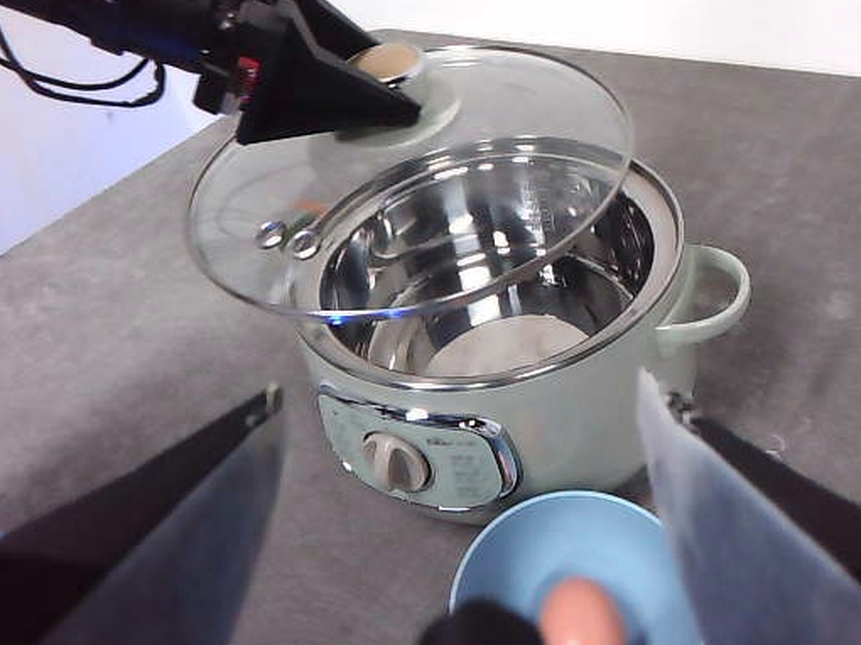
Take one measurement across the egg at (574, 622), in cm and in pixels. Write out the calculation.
Physical size ≈ 4.0 cm
Endpoints: (539, 622), (622, 622)
Size in the image = 622 - 539 = 83 px
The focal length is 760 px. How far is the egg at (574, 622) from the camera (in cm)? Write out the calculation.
Depth = focal length * physical size / size in the image = 760 * 4.0 / 83 = 36.6 cm
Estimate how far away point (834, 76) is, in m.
0.782
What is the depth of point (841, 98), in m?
0.747
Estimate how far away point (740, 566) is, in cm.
9.7
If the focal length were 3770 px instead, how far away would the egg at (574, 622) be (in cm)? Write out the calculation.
Depth = focal length * physical size / size in the image = 3770 * 4.0 / 83 = 181.7 cm
